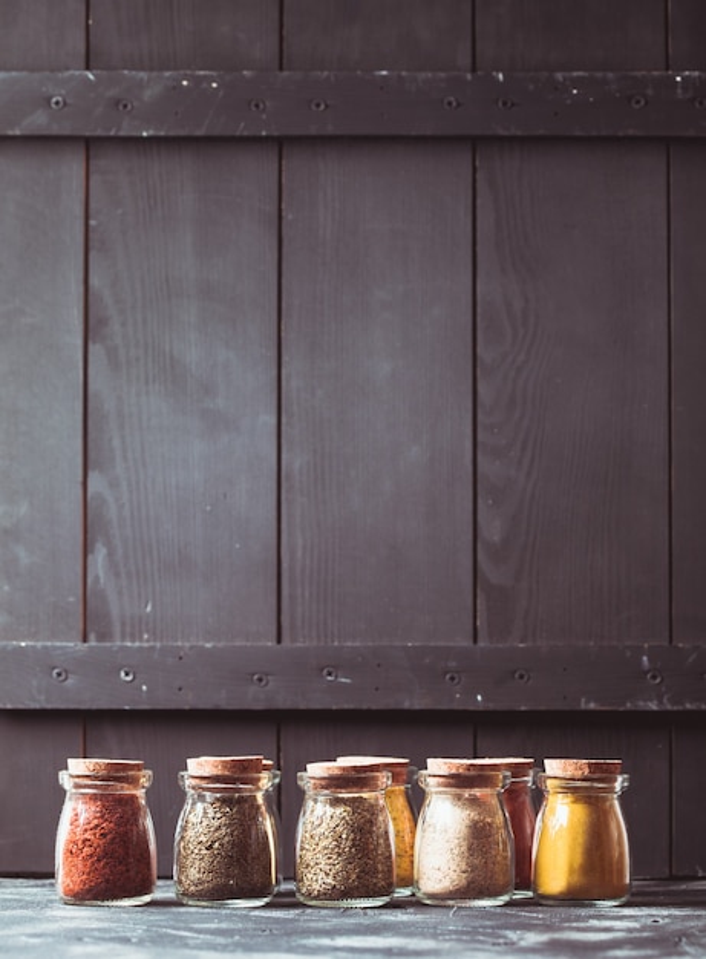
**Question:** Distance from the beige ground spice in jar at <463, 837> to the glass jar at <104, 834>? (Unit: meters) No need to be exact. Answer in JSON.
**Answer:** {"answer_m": 0.2}

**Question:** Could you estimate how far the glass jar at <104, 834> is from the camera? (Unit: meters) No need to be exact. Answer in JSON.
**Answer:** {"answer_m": 1.2}

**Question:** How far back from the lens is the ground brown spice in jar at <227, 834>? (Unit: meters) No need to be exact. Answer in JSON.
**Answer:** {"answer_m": 1.2}

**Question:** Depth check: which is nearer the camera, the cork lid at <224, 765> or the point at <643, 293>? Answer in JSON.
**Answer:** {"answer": "cork lid at <224, 765>"}

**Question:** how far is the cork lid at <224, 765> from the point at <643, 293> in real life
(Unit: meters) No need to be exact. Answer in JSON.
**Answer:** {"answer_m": 0.4}

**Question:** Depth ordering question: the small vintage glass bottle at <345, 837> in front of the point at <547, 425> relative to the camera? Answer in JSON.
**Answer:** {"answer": true}

